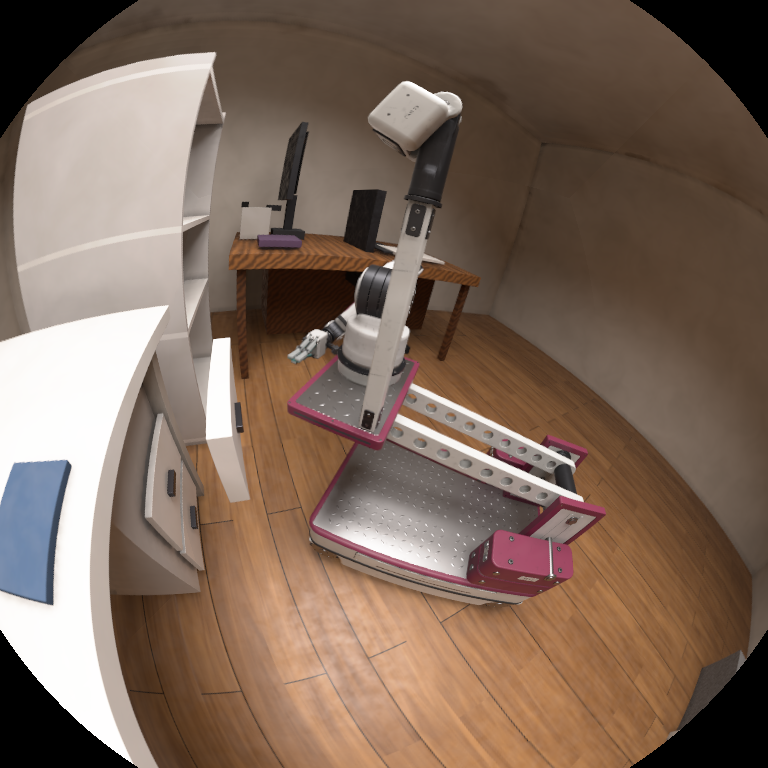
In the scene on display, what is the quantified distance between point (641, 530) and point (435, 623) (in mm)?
1560

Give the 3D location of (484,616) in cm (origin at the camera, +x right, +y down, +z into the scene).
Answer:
(37.0, 85.5, 70.6)

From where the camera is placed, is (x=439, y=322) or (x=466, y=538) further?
(x=439, y=322)

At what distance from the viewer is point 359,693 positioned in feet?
1.438

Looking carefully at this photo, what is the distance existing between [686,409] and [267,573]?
360.3 centimetres

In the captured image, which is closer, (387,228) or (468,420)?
(468,420)

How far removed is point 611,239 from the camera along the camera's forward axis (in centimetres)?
205.0

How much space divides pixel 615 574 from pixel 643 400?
2.175 metres

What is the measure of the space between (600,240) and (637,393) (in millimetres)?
1791

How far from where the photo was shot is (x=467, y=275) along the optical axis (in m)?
1.775

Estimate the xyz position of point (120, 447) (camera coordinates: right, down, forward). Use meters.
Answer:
(-0.369, 0.089, 0.251)

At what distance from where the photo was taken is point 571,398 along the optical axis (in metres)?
2.284

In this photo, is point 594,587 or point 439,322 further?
point 439,322

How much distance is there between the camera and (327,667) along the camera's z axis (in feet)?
1.640

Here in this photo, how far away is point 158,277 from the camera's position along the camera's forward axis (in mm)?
625

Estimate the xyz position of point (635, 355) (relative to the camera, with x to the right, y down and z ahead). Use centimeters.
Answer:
(272.9, -30.9, 208.5)

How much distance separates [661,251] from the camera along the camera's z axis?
155.2cm

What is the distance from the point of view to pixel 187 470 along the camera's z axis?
773 mm

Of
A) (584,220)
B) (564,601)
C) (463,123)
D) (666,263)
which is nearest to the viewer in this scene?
(564,601)

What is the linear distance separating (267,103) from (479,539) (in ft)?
10.156

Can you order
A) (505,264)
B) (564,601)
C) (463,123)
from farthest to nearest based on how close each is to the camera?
(505,264), (463,123), (564,601)

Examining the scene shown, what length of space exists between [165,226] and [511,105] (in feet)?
11.846

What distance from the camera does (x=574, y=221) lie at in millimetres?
2396
